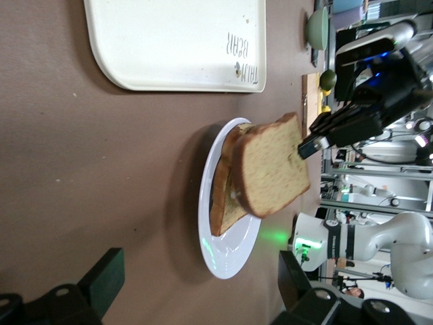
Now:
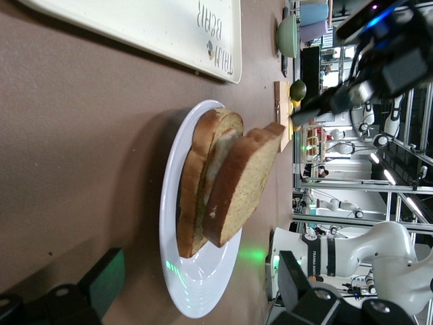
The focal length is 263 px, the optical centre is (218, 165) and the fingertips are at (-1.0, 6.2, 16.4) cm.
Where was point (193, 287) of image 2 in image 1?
[221, 257]
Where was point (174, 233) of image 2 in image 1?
[207, 218]
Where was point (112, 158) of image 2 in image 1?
[167, 168]
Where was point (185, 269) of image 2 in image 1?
[215, 244]
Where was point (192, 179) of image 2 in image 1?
[221, 180]
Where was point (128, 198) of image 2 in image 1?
[177, 193]
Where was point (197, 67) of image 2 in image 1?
[226, 90]
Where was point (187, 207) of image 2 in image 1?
[218, 200]
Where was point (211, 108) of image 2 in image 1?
[236, 125]
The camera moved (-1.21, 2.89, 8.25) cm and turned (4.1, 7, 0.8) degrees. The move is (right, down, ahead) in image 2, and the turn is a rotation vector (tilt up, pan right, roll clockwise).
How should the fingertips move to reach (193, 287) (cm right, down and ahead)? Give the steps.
Match in image 1: (221, 257)
Lens distortion: small
Corrected for the turn = (221, 257) rotated by (-4.1, -7, -0.8) degrees = (190, 280)
Disparity in y = 280 − 287 = -7 px, too small to triangulate
Depth ≈ 24.9 cm
Right of the camera = (x − centre x) × depth / focal length = (193 − 218) × 24.9 / 263 = -2.4 cm
Down from the camera = (y − centre y) × depth / focal length = (287 − 165) × 24.9 / 263 = 11.6 cm
From the fingertips = (right, down, depth) − fingertips = (-2.4, 11.6, 24.9) − (-1.0, 6.2, 16.4) = (-1.4, 5.4, 8.5) cm
Between the fingers? no
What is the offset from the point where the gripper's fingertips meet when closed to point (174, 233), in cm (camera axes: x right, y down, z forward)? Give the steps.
Match in image 1: (207, 218)
Lens distortion: small
Corrected for the turn = (207, 218) rotated by (-4.1, -7, -0.8) degrees = (175, 239)
Disparity in y = 239 − 233 = 6 px, too small to triangulate
Depth ≈ 20.5 cm
Right of the camera = (x − centre x) × depth / focal length = (174 − 218) × 20.5 / 263 = -3.4 cm
Down from the camera = (y − centre y) × depth / focal length = (233 − 165) × 20.5 / 263 = 5.3 cm
From the fingertips = (right, down, depth) − fingertips = (-3.4, 5.3, 20.5) − (-1.0, 6.2, 16.4) = (-2.4, -0.9, 4.1) cm
Between the fingers? no
